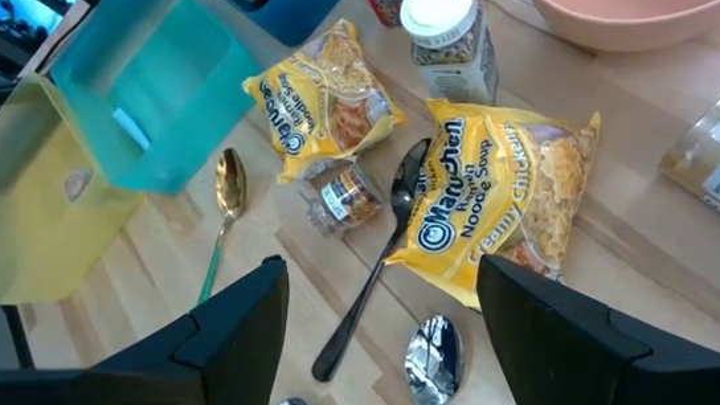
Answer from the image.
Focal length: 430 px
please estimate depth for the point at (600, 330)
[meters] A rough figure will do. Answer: 0.07
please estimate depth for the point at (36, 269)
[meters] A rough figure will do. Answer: 0.44
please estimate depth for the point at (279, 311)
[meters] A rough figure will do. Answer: 0.10
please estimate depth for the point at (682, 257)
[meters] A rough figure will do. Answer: 0.26
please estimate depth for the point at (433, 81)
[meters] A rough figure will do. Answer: 0.30
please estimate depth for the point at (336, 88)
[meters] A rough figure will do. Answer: 0.35
